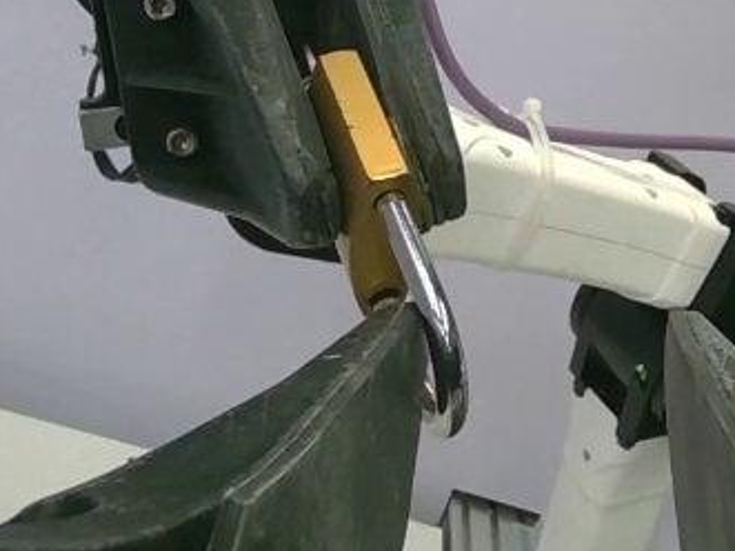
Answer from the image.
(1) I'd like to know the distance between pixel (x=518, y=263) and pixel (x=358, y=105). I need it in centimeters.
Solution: 24.5 cm
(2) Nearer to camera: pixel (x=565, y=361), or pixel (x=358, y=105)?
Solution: pixel (x=358, y=105)
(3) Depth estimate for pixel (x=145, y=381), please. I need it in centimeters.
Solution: 93.9 cm
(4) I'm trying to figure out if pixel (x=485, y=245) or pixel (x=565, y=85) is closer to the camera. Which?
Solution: pixel (x=485, y=245)
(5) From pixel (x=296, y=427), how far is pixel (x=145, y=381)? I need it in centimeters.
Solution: 86.4 cm
